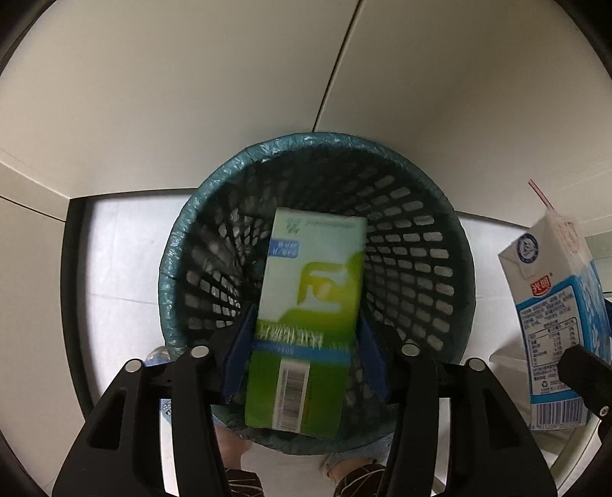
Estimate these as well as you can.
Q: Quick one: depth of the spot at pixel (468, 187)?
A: Maybe 26cm.
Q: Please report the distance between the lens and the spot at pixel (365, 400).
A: Depth: 21cm.
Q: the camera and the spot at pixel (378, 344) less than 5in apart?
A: Yes.
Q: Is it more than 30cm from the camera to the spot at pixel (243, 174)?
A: No.
